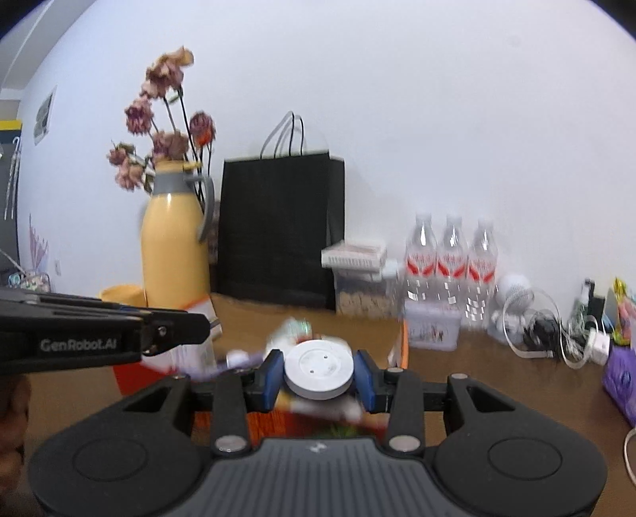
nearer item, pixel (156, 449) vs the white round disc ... pixel (156, 449)
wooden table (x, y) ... (497, 378)
